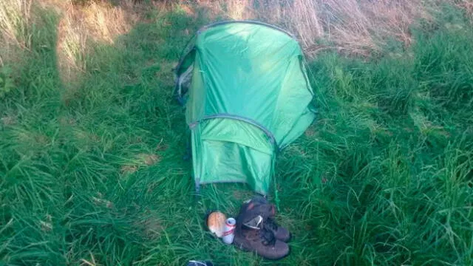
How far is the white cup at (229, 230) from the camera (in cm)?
292.8
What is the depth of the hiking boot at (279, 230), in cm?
300.6
